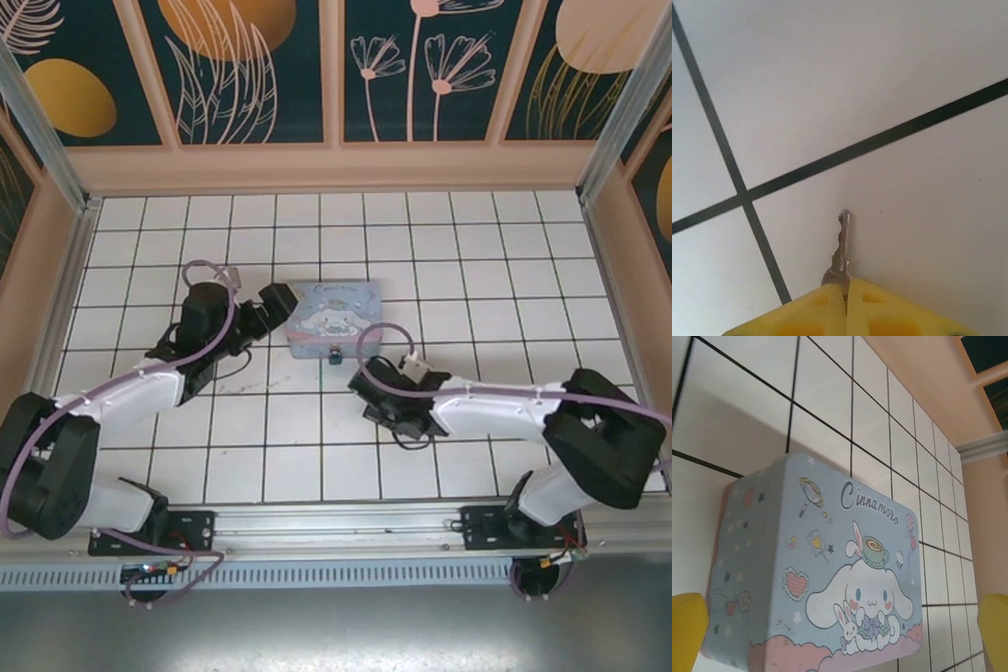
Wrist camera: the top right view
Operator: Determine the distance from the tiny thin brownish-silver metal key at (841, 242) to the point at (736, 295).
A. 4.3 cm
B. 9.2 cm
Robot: A. 4.3 cm
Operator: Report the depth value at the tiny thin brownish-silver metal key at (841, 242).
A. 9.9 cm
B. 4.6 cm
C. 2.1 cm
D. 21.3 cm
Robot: A. 9.9 cm
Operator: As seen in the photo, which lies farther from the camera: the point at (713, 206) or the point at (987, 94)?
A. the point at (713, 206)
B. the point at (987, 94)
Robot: A. the point at (713, 206)
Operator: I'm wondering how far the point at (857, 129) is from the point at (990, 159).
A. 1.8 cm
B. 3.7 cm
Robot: B. 3.7 cm
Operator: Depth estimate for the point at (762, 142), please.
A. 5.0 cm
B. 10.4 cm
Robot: B. 10.4 cm
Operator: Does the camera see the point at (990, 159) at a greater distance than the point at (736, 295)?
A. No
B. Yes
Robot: A. No
